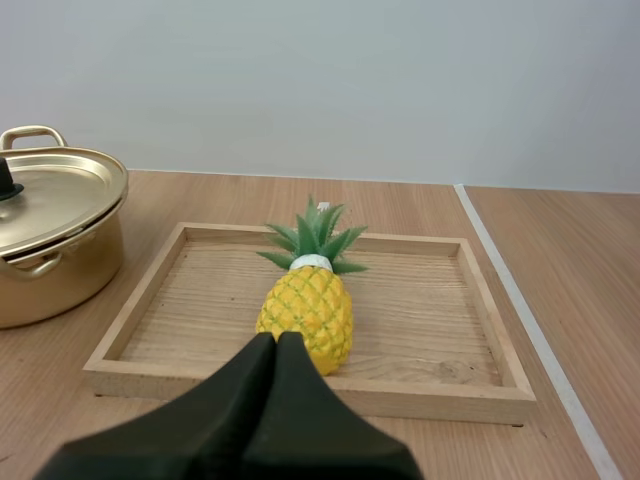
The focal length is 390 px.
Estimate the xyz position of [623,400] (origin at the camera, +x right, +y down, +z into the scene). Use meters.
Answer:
(0.191, 0.100, 0.244)

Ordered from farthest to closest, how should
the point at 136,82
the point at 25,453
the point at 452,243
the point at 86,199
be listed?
the point at 136,82, the point at 452,243, the point at 86,199, the point at 25,453

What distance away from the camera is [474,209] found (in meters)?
0.43

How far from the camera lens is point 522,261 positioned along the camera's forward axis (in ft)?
1.17

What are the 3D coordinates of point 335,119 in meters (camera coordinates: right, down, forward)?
(0.015, -0.141, 0.439)

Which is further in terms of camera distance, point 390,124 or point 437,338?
point 390,124

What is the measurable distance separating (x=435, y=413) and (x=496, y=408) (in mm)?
34

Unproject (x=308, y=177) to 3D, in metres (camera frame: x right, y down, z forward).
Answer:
(-0.017, -0.082, 0.483)

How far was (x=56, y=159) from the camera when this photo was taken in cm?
34.0

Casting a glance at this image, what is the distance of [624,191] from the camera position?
1.557 feet

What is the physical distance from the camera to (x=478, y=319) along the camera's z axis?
28.5cm

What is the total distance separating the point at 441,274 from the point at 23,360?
0.31m

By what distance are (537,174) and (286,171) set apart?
305mm

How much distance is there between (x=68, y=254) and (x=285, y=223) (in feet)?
0.64

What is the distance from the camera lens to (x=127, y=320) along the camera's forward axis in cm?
25.6

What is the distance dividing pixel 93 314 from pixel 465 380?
26.8 cm

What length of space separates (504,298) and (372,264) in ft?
0.36

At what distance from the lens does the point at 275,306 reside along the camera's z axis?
0.718 ft

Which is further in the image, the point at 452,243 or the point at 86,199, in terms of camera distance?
the point at 452,243

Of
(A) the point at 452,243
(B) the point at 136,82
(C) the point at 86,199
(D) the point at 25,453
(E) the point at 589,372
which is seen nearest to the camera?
(D) the point at 25,453

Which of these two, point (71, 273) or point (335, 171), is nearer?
point (71, 273)

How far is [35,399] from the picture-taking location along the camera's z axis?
23.2cm

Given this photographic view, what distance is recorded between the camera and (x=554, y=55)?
39.0cm
